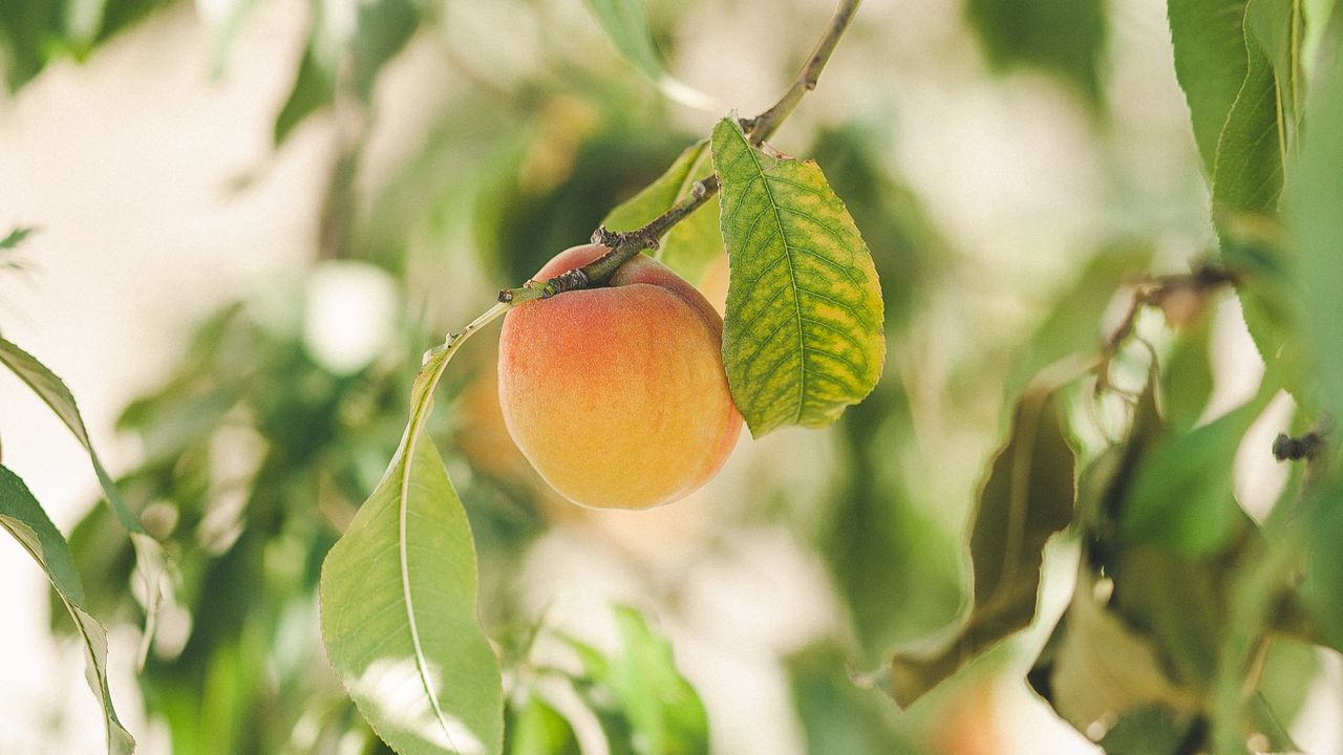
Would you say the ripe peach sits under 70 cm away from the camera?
Yes

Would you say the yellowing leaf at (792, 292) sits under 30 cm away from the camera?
No

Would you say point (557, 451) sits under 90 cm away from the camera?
Yes

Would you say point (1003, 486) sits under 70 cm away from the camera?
Yes

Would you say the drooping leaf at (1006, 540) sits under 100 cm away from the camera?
Yes

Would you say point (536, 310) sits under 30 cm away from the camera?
No

